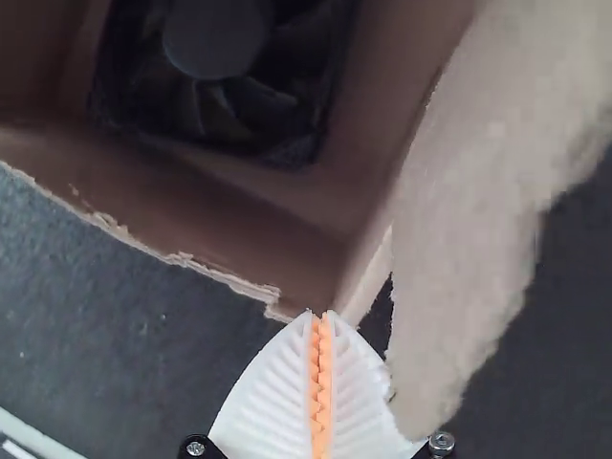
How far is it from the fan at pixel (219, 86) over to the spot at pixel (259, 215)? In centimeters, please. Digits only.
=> 5.3
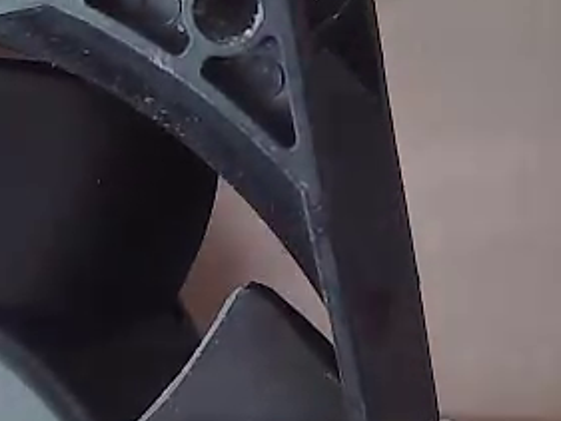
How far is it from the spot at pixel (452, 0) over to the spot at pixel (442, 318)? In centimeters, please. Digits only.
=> 6.3
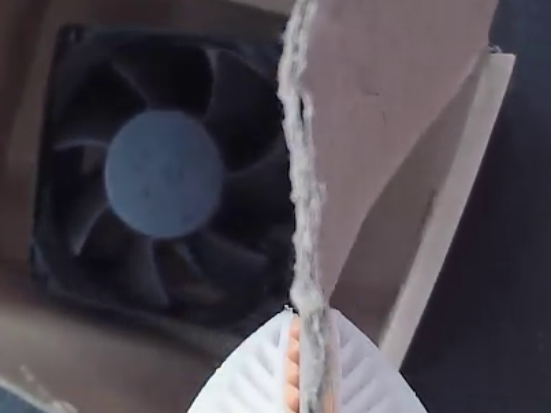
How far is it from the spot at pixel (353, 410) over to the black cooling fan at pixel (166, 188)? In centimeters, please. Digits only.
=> 13.6
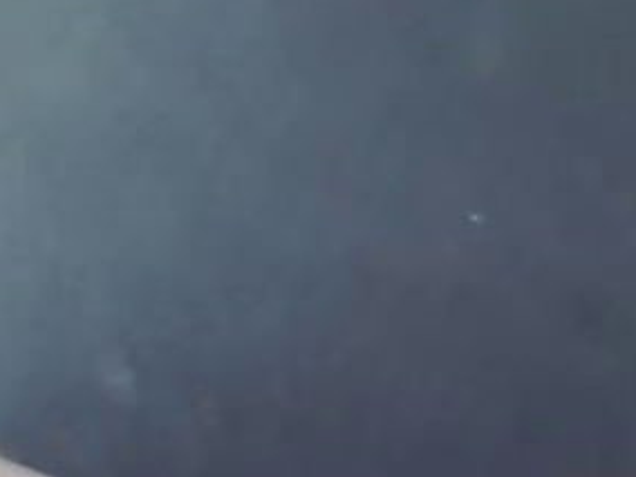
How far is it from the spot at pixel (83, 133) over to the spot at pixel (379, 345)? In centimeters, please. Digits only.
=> 16.0
